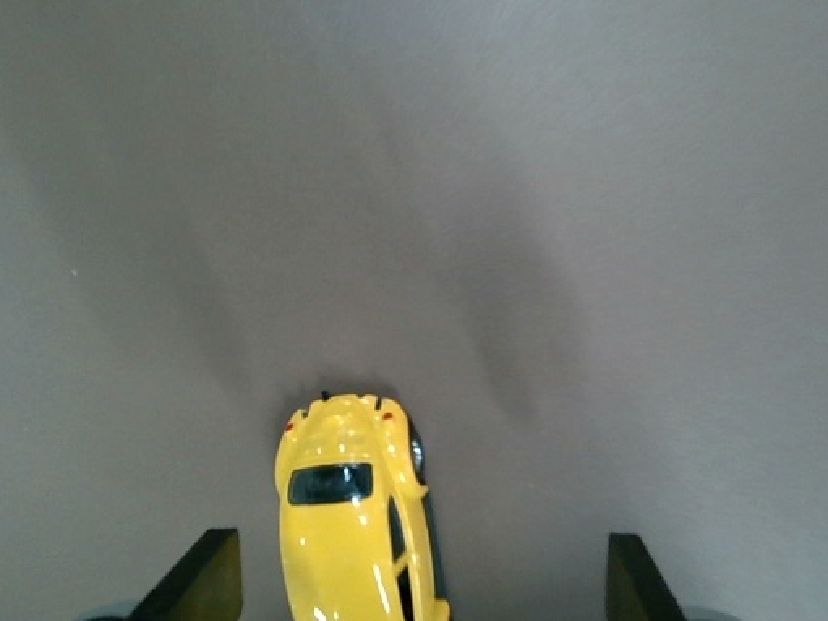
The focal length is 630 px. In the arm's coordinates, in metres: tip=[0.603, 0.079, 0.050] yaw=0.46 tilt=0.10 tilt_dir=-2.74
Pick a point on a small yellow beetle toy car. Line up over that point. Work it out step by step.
Small yellow beetle toy car: pixel (358, 552)
Where the gripper would land: (453, 474)
Offset right in the picture ~ -0.024 m
Offset up in the picture ~ -0.010 m
Picture right, in the arm's axes = (cos(yaw), sin(yaw)) = (cos(0.46), sin(0.46)) = (0.896, 0.444)
Picture up, in the arm's axes = (-sin(yaw), cos(yaw)) = (-0.444, 0.896)
Move = offset right * picture right + offset up * picture up = -0.024 * (0.896, 0.444) + (-0.010) * (-0.444, 0.896) = (-0.017, -0.020) m
Target = tip + move = (0.603, 0.079) + (-0.017, -0.020) = (0.586, 0.059) m
Length of the move = sqrt((-0.017)**2 + (-0.020)**2) = 0.026 m
Lined up before the move (within 0.02 m)? 0.026 >= 0.02, so no
